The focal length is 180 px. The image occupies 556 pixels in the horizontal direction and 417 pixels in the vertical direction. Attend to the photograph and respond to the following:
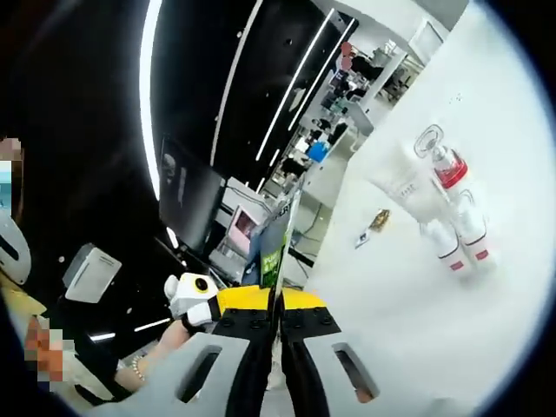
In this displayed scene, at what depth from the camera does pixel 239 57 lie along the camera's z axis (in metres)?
2.136

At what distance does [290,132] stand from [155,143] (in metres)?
4.589

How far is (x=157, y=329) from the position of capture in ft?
10.456

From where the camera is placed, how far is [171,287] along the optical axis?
9.17 inches

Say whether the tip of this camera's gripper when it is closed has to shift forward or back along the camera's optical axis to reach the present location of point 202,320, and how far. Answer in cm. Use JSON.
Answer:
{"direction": "forward", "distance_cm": 3.0}

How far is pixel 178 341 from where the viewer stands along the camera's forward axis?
7.31 inches

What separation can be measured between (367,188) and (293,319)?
657 mm

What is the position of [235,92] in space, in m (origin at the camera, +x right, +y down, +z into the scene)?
(-0.741, -2.188, 2.903)

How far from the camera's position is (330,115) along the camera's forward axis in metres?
4.864

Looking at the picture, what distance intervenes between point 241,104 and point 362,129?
8.435 feet

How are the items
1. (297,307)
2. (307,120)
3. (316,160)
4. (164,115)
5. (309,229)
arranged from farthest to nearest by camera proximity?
1. (307,120)
2. (309,229)
3. (316,160)
4. (164,115)
5. (297,307)

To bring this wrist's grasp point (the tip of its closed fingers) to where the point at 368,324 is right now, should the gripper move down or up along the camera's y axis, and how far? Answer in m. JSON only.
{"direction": "down", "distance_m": 0.146}

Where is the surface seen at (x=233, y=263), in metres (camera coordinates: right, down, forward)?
(-1.287, 1.681, 5.358)

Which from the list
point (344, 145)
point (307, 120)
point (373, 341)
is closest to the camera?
point (373, 341)

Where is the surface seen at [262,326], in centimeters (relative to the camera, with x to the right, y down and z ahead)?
(-0.6, 5.3, 7.0)

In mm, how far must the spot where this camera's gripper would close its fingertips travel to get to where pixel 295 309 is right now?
45

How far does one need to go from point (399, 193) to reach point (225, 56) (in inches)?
120.83

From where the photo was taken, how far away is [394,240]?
0.324 metres

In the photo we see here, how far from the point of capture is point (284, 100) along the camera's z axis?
4.469 m

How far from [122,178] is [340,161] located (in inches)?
125.44

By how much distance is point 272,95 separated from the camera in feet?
12.986

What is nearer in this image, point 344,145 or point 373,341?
point 373,341

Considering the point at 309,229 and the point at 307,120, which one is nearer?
the point at 309,229

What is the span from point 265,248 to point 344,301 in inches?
12.26

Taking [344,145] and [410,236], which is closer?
[410,236]

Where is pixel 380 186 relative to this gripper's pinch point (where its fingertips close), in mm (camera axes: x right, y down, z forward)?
(101, -80, 46)

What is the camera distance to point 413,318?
169 millimetres
